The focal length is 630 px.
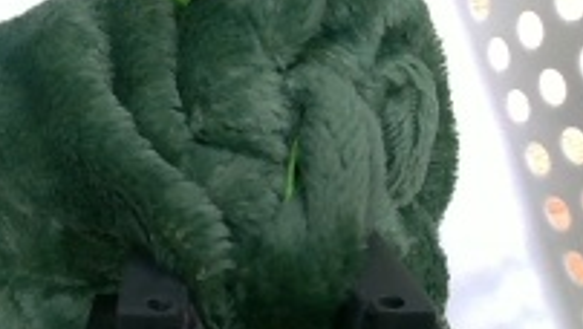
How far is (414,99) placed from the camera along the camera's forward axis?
0.363 ft

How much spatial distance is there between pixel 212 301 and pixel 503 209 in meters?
0.119

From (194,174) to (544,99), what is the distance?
10.5 centimetres

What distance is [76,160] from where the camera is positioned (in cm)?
8.3

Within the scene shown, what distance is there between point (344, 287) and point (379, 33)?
4.1 cm

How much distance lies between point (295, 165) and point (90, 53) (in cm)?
3.3

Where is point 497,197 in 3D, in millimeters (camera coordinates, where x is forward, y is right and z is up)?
(179, 54, -9)

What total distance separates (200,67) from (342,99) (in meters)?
0.020

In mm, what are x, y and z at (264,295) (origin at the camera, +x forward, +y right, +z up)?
(81, -4, -17)

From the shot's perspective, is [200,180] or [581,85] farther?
[581,85]

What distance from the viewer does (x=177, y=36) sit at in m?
0.092

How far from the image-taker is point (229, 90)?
8.6cm

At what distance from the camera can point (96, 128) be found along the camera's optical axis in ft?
0.271

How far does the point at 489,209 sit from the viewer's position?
17.9 cm

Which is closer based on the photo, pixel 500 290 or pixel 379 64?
pixel 379 64

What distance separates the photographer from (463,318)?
0.173 meters

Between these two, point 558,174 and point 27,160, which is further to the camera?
point 558,174

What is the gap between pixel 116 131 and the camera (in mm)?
83

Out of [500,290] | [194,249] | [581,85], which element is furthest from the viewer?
[500,290]

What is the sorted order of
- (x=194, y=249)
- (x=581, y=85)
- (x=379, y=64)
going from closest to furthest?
1. (x=194, y=249)
2. (x=379, y=64)
3. (x=581, y=85)

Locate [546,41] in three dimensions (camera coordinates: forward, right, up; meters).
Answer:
(0.153, 0.055, 0.027)

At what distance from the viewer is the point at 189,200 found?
0.080 metres

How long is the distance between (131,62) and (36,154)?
0.019 metres
